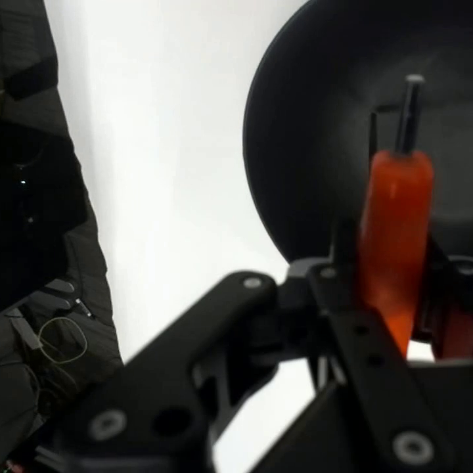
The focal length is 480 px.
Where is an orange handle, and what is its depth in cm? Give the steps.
Position in the image: (398, 204)
Edge pixels: (358, 248), (425, 254)
Span in pixels = sqrt((425 - 358)^2 + (254 - 248)^2) = 67 px
Physical span: about 1.9 cm
Distance = focal length * physical span / span in pixels = 480 * 1.9 / 67 = 13.6 cm
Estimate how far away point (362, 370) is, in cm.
8.2
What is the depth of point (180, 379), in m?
0.090
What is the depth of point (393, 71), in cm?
24.7
